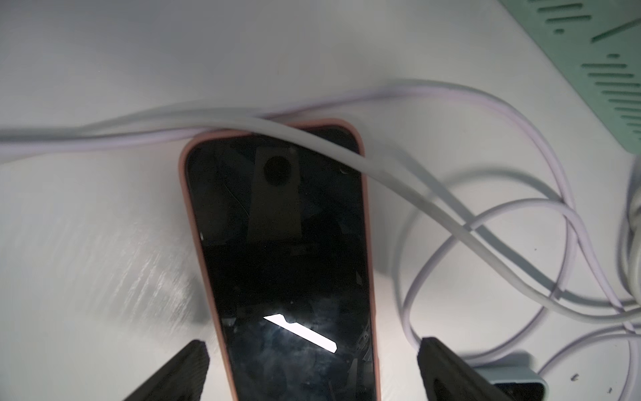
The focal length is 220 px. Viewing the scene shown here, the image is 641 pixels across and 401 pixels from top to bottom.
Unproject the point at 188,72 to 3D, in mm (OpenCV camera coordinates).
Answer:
(-49, -52, 87)

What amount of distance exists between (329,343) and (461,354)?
8.8 centimetres

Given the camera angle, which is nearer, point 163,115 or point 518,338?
point 163,115

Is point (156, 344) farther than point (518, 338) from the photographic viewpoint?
No

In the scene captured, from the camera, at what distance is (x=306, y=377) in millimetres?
116

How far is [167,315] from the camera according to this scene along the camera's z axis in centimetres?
10.2

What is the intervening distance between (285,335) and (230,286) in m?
0.036

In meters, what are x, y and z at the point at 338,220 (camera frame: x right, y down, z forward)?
(0.011, 0.003, 0.105)

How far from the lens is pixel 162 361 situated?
0.106 metres

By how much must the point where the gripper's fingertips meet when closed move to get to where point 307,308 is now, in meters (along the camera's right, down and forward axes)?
(-0.003, -0.007, 0.015)

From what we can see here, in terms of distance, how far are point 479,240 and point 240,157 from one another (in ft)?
0.432

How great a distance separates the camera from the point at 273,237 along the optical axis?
0.102 metres

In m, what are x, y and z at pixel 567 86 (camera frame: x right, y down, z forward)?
(0.127, -0.059, 0.112)

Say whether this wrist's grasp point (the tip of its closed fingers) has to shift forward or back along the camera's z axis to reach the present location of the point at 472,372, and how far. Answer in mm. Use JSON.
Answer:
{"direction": "back", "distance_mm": 26}

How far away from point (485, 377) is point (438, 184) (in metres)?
0.120

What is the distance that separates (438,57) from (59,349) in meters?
0.208

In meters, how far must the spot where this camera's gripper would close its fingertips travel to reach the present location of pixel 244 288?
0.038

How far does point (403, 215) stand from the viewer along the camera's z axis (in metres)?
0.114

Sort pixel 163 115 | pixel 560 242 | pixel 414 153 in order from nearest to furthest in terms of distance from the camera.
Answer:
pixel 163 115
pixel 414 153
pixel 560 242

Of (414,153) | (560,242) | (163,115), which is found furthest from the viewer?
(560,242)

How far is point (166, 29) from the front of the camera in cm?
8.4

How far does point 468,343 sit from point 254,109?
171mm

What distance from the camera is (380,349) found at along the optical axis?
0.127m

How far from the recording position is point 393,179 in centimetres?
10.7

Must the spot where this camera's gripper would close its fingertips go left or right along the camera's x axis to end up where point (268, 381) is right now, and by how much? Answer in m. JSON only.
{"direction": "left", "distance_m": 0.023}

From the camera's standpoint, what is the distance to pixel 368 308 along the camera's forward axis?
0.116m

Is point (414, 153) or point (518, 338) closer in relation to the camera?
point (414, 153)
